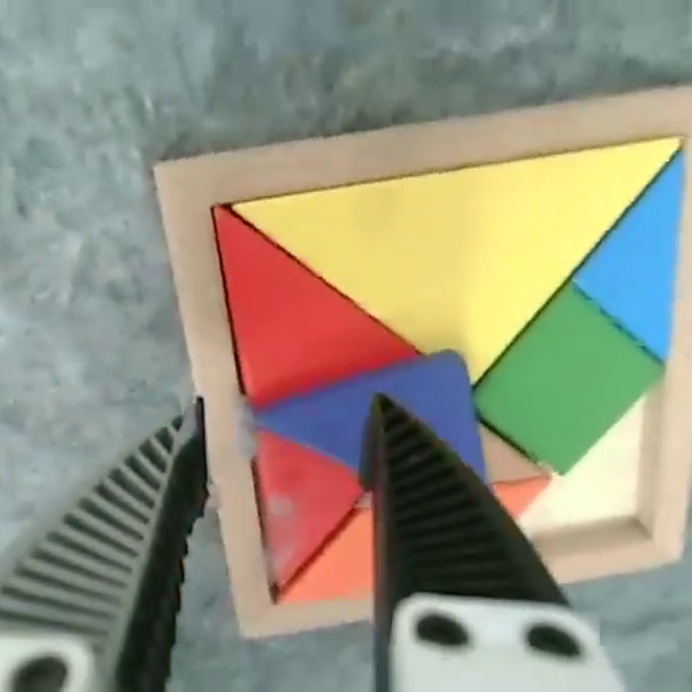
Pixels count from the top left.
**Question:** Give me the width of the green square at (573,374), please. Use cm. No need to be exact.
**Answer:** ~4 centimeters

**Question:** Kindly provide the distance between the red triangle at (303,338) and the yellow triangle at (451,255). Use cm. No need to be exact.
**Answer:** ~4 centimeters

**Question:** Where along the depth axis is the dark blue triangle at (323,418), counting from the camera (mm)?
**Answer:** ~156 millimeters

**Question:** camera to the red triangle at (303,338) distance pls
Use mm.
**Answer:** ~151 millimeters

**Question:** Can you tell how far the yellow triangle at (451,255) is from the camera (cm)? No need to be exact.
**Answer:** ~15 centimeters

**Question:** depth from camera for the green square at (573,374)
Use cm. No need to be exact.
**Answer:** ~16 centimeters

